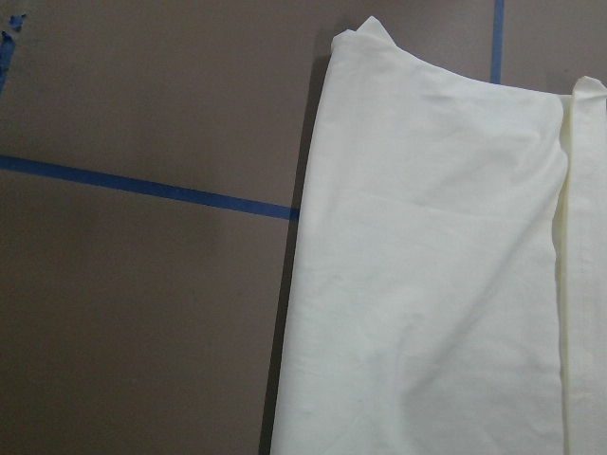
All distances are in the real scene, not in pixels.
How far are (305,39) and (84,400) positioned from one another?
32.2 cm

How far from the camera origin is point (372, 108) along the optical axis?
37.0 centimetres

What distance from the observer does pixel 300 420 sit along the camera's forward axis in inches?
12.31

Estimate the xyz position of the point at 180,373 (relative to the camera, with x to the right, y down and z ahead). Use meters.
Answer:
(-0.087, 0.101, 0.310)

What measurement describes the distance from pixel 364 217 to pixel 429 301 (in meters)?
0.084

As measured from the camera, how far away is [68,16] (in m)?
0.338

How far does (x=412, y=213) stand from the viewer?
35.9 cm

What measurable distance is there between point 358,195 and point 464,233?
9.4cm

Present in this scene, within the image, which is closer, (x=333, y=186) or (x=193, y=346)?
(x=193, y=346)

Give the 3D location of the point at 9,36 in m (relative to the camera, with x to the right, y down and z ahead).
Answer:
(-0.220, -0.145, 0.327)

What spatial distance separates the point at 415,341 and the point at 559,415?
13.6cm

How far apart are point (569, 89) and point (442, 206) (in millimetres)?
183

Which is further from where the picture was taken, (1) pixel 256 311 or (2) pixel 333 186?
(2) pixel 333 186

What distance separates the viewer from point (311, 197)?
1.131 feet

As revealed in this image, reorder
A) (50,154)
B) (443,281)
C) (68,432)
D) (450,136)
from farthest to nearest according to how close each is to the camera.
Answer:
1. (450,136)
2. (443,281)
3. (50,154)
4. (68,432)

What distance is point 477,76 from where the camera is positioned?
398 millimetres

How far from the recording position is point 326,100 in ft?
1.190

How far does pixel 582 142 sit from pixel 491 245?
5.56 inches

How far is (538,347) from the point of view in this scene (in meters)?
0.361

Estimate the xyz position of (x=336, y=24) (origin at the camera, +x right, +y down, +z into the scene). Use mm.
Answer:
(28, -177, 379)

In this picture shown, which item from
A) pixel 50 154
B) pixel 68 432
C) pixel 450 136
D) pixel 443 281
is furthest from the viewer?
pixel 450 136

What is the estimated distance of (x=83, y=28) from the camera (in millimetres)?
339

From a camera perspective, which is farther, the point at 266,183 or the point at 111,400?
the point at 266,183
